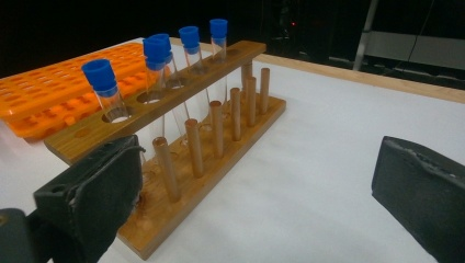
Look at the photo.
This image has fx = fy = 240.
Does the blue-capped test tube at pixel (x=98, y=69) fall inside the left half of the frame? Yes.
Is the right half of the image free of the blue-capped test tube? Yes.
